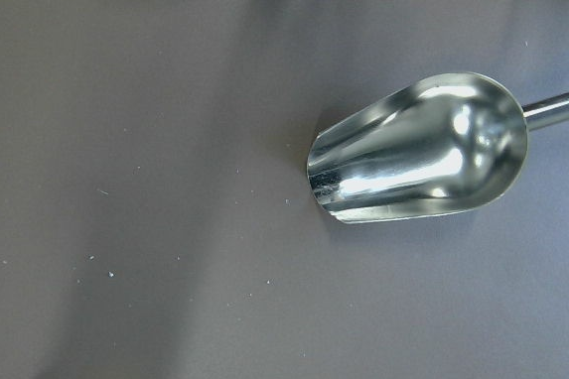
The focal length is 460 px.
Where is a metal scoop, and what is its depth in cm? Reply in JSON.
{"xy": [419, 151], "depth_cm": 31.9}
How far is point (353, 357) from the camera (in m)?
0.344
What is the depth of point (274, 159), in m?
0.347
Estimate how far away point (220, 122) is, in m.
0.347
